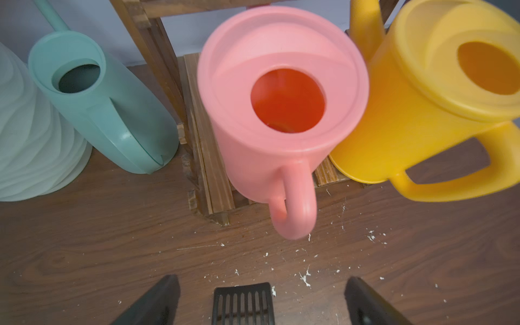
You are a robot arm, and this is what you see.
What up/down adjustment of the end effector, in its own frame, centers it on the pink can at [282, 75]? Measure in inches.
In the gripper frame, the vertical correction needed to align with the pink can at [282, 75] is 3.5 inches up.

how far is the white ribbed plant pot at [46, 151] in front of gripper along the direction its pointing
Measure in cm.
Estimated 21.0 centimetres.

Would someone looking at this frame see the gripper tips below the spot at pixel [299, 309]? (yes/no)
No.

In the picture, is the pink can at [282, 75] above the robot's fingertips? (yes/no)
Yes.

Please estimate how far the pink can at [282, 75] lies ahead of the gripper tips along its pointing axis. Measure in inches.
2.2 inches in the pointing direction.

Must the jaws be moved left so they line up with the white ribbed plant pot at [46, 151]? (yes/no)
yes

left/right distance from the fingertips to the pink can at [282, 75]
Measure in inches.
For the pink can at [282, 75]: 0.5 inches to the right.

